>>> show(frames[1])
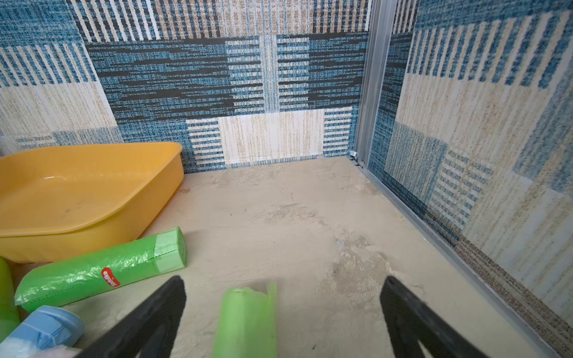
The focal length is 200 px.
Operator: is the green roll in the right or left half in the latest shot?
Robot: Left
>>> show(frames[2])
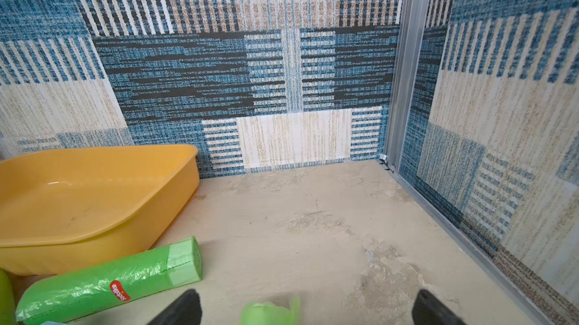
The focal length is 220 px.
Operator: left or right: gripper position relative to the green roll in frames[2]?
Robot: Right
